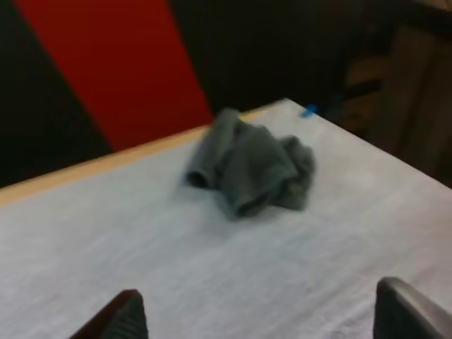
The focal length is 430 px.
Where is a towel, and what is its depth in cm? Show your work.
Position in the image: (258, 169)
Opposite edges: (199, 146), (307, 195)
Size in pixels = √((307 − 199)² + (195 − 146)²) = 119 px
Real size ≈ 19.8 cm
Distance = focal length × real size ÷ size in pixels = 430 × 19.8 ÷ 119 = 71.5 cm
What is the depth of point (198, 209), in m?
0.600
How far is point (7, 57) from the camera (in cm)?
74.0
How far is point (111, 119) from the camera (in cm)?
93.7
